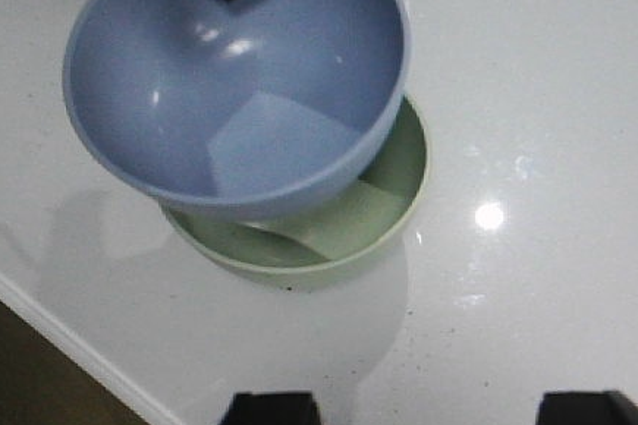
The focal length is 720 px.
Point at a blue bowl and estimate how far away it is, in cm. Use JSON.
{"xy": [242, 109], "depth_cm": 34.6}
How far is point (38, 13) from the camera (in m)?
0.469
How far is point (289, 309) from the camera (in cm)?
37.3
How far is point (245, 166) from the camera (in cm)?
33.5
